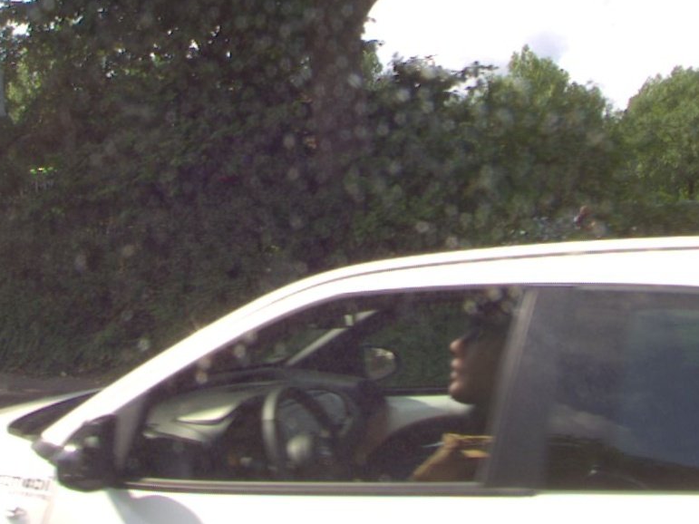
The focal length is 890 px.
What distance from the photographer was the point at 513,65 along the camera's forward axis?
150ft

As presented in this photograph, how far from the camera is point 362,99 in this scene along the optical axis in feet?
30.2

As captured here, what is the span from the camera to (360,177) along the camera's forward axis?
876 cm

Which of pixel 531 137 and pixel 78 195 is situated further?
pixel 78 195

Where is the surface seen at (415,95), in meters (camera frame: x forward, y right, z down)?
(9.67, 0.67, -1.71)

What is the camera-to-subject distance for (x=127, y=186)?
9.15 meters

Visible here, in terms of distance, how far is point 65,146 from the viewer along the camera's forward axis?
1043 centimetres

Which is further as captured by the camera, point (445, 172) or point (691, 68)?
point (691, 68)

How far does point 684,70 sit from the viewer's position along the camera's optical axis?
60.1 metres

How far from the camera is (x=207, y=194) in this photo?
897 cm

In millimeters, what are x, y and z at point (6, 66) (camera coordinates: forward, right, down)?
(11274, -4539, -2496)

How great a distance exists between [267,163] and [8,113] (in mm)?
4911

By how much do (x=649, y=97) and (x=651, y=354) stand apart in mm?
53520

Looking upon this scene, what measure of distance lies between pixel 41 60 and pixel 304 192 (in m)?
4.97

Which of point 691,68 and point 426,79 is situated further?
point 691,68

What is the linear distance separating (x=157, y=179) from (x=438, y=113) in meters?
2.80

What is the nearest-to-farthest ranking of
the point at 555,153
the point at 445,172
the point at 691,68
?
the point at 555,153
the point at 445,172
the point at 691,68

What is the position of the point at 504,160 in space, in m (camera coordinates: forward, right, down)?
(8.20, 1.34, -0.86)

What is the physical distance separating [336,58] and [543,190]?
7.71ft

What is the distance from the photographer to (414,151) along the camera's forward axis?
8.23 meters

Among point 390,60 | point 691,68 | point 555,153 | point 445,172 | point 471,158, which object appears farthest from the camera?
point 691,68

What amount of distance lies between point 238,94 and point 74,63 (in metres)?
3.73

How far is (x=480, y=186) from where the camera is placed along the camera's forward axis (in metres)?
8.47
